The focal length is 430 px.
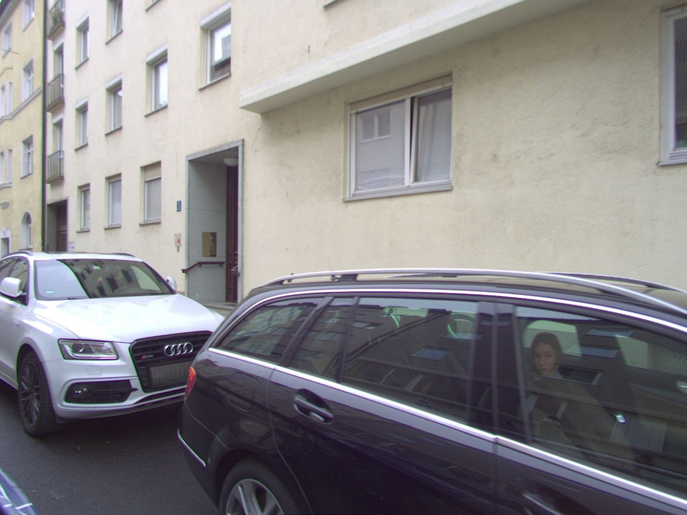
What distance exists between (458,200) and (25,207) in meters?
20.6

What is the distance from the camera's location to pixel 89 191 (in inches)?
585

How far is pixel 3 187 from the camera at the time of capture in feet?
67.1

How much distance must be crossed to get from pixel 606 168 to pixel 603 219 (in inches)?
20.5

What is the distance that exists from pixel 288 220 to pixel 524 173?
13.3ft

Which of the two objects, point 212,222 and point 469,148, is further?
point 212,222

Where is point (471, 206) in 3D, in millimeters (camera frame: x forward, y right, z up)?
(5472, 1616, 626)

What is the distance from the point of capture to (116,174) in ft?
40.9

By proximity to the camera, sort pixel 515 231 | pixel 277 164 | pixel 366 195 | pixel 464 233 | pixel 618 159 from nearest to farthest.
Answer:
pixel 618 159
pixel 515 231
pixel 464 233
pixel 366 195
pixel 277 164

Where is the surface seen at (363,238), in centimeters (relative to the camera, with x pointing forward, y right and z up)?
(661, 30, 29)

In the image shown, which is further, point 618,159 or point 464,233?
point 464,233

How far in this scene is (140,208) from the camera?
37.5 ft

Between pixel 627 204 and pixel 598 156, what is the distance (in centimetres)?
57

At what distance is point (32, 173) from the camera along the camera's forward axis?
17953 millimetres

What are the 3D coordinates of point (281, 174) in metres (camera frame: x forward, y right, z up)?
(7.81, -1.13, 1.47)

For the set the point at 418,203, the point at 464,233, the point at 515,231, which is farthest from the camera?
the point at 418,203

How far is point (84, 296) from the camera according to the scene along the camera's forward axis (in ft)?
13.7

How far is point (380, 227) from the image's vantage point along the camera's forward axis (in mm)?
6376

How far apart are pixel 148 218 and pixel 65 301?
8049 millimetres

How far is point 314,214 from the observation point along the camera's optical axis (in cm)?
726

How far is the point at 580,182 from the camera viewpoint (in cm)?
474

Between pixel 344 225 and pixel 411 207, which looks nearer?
pixel 411 207

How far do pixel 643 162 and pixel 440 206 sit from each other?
87.0 inches
